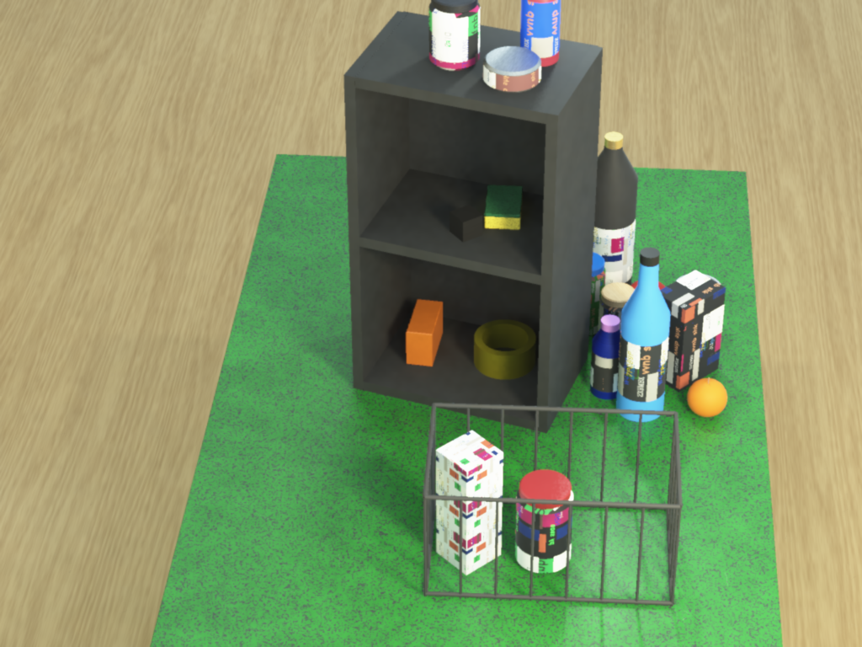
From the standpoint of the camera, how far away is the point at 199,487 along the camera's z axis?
3346mm

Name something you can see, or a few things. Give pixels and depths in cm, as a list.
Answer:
- jar (545, 521): 311.8 cm

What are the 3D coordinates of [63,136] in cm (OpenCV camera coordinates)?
(-91.4, -46.6, 539.9)

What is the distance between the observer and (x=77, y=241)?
16.457 feet

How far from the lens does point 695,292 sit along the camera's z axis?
3.476 m

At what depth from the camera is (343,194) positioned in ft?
13.208

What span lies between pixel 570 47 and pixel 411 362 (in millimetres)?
613

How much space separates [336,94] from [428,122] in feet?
6.978

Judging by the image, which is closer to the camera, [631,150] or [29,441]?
[29,441]

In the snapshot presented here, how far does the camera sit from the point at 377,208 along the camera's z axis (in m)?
3.420

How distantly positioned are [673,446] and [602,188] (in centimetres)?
56.1

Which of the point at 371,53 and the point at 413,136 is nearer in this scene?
the point at 371,53

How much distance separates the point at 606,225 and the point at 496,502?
761 mm

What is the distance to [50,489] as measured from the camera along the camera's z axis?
4.297 metres

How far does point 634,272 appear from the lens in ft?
12.516

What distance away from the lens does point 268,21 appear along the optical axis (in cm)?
588.4

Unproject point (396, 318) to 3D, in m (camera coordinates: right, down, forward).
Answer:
(-0.057, -0.009, 3.629)

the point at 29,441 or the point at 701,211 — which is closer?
the point at 701,211
